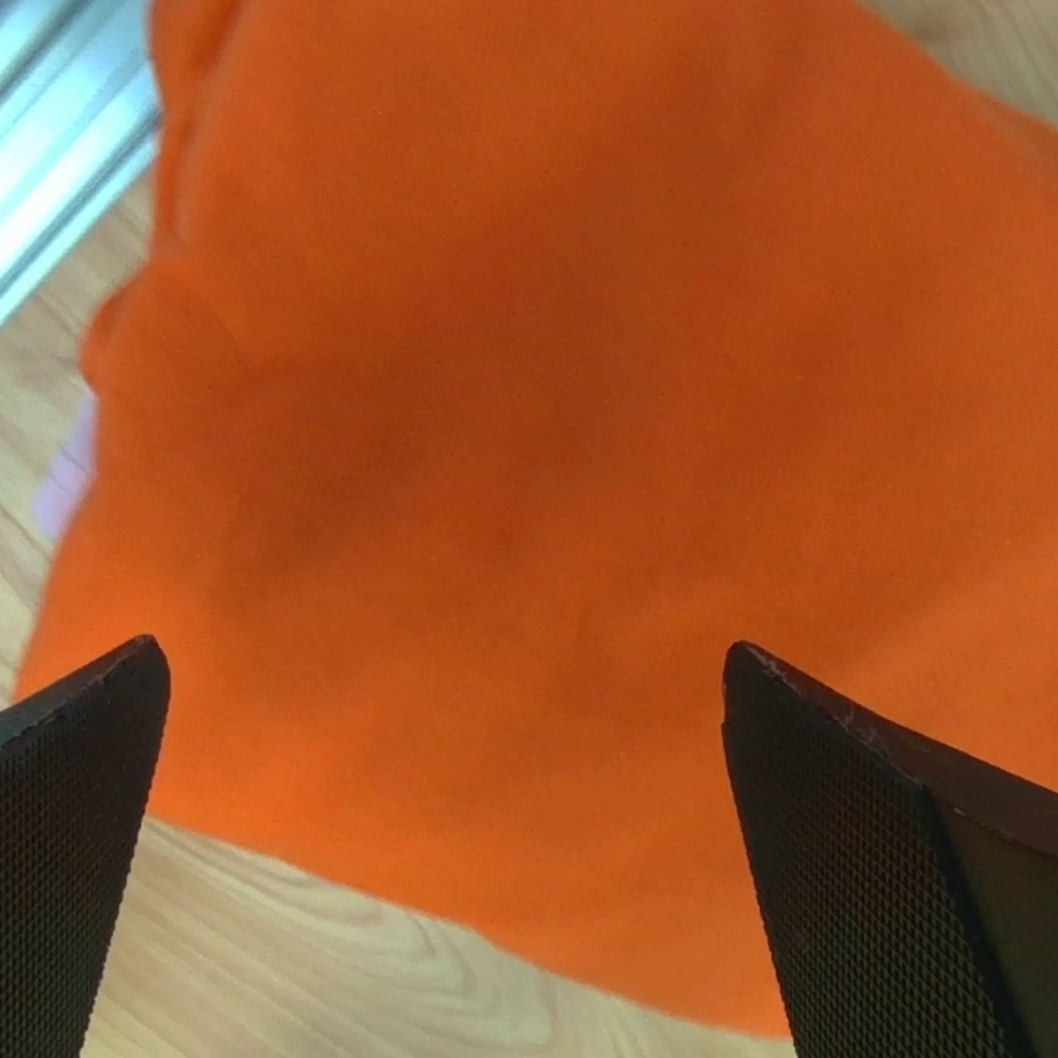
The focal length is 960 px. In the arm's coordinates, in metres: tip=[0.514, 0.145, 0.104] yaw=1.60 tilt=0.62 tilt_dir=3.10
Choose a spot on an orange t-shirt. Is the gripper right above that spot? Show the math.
Orange t-shirt: at (642, 441)
Spot straight below the gripper: (430, 543)
Offset right in the image ≈ 0.047 m
Offset up in the image ≈ 0.023 m
Image right, in the arm's axes = (cos(yaw), sin(yaw)) = (cos(1.60), sin(1.60)) = (-0.029, 1.000)
Image up, in the arm's axes = (-sin(yaw), cos(yaw)) = (-1.000, -0.029)
Move = offset right × image right + offset up × image up = 0.047 × (-0.029, 1.000) + 0.023 × (-1.000, -0.029) = (-0.024, 0.046) m
Goal = tip + move = (0.514, 0.145) + (-0.024, 0.046) = (0.490, 0.191) m
Distance to move = √((-0.024)² + 0.046²) = 0.052 m
Lined up (within 0.02 m)? 0.052 ≥ 0.02, so no
